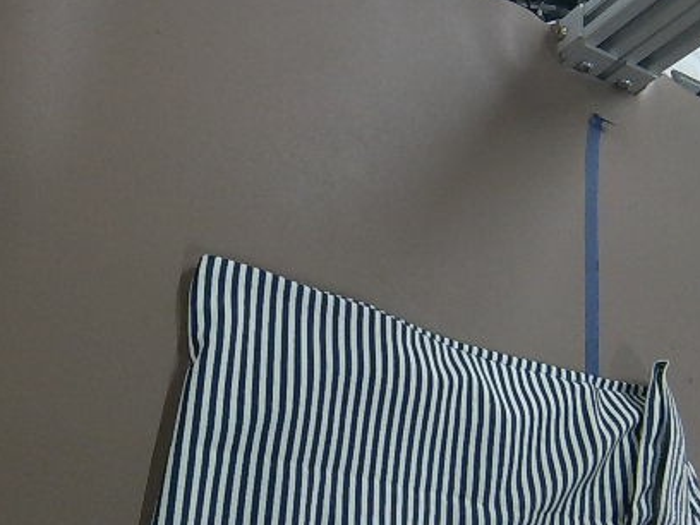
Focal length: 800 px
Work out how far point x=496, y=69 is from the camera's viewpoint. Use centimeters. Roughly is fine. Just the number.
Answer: 50
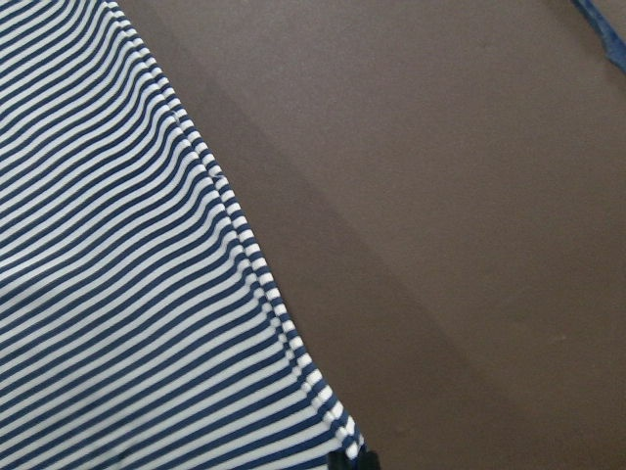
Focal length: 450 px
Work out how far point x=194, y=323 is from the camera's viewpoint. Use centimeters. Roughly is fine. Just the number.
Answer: 19
